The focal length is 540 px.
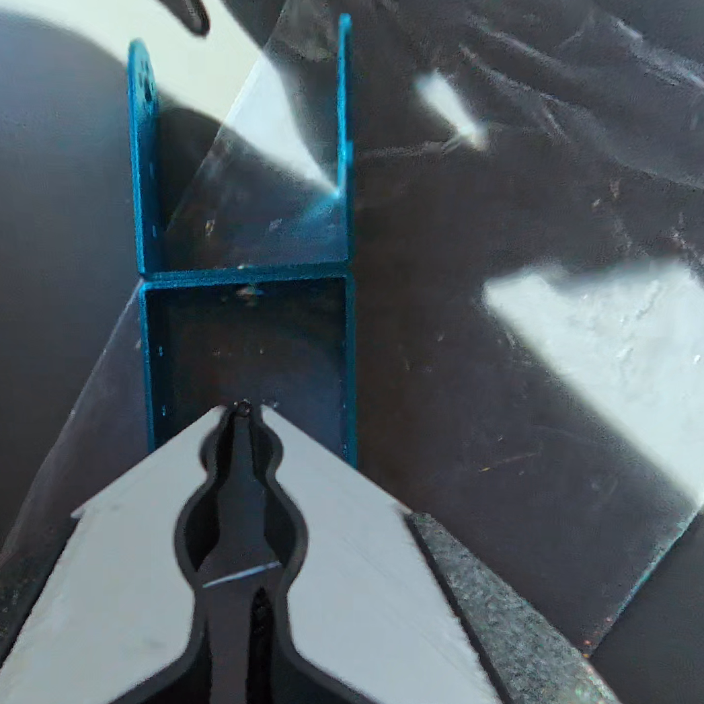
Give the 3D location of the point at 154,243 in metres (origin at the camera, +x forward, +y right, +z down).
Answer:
(0.158, -0.058, -0.030)

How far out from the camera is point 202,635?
0.065 metres

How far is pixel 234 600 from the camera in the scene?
6.20 inches

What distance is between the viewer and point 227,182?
17.2 centimetres

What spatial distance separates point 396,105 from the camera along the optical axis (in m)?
0.179

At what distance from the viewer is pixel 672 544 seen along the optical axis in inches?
6.80

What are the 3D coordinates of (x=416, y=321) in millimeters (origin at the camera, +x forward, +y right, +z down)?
(173, 17, -7)

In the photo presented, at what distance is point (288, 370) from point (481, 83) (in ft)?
0.315

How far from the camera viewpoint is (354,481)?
0.337ft

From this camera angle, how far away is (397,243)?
175 millimetres

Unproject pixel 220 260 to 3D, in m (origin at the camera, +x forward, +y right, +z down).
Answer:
(0.170, -0.042, -0.027)

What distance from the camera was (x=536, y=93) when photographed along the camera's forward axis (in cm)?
18.3

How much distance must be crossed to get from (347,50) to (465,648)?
0.148m

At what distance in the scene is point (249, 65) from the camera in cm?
17.6

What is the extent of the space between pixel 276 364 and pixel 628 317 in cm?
10.2
